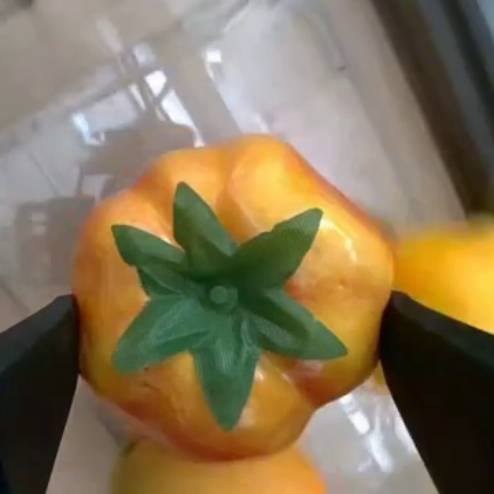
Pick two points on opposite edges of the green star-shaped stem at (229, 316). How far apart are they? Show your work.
Actual size ≈ 4.0 cm
Opposite edges: (229, 233), (229, 430)
Size in the image = 430 − 233 = 197 px
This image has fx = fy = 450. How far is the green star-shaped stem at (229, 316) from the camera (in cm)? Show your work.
Depth = focal length × actual size / size in the image = 450 × 4.0 / 197 = 9.1 cm
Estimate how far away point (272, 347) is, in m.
0.091
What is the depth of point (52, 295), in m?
0.168
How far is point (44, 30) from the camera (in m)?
0.151
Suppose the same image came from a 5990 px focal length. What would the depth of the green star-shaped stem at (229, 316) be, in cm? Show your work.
Depth = focal length × actual size / size in the image = 5990 × 4.0 / 197 = 121.6 cm
